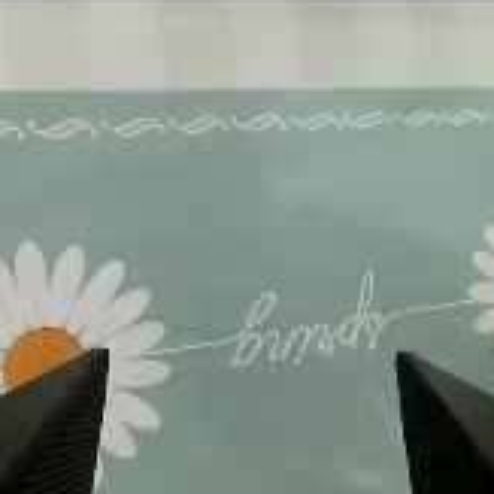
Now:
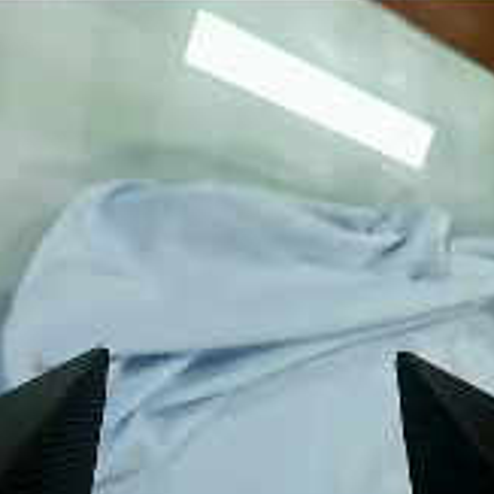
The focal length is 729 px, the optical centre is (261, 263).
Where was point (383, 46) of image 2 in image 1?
out of view
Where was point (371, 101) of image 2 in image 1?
out of view
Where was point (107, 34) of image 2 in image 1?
out of view
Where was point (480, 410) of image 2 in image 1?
on the gripper
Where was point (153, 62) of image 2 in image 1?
out of view
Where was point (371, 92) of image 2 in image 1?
out of view
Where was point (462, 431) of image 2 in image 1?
on the gripper
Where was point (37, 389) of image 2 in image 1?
on the gripper
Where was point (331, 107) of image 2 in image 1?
out of view
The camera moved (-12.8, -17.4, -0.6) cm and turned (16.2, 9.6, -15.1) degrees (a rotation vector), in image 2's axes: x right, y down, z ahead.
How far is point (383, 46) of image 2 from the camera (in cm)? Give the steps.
In image 1: out of view, so can't triangulate
Depth by eye ≈ 47.0 cm
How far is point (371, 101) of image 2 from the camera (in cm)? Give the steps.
In image 1: out of view, so can't triangulate
Depth by eye ≈ 45.5 cm
